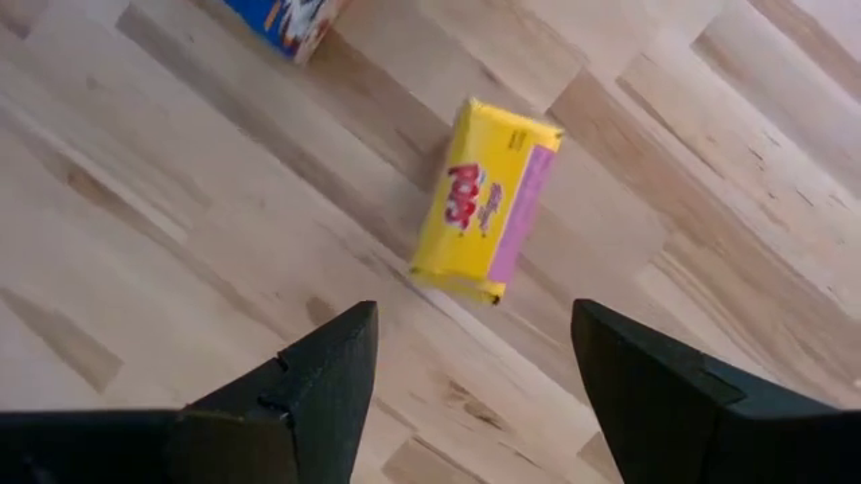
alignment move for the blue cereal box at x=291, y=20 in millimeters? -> 90 left; 86 up
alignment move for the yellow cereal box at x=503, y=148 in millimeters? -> 13 right; 32 up
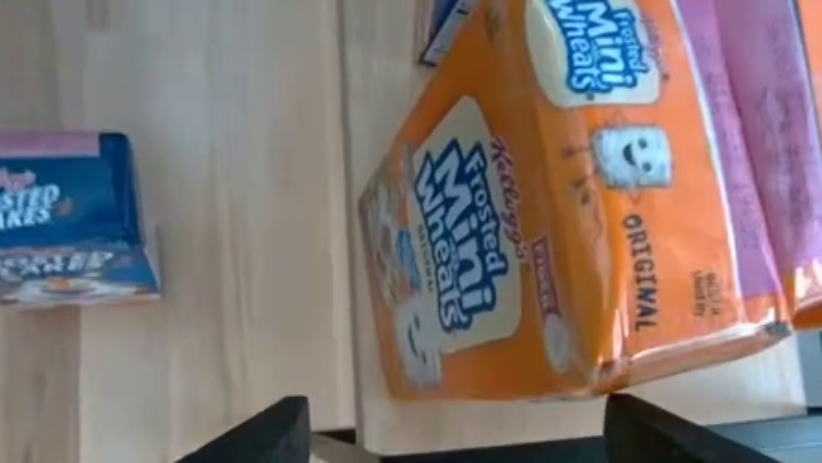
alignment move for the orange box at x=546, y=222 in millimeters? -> 12 right; 35 up
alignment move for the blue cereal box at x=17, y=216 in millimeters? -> 140 left; 18 up
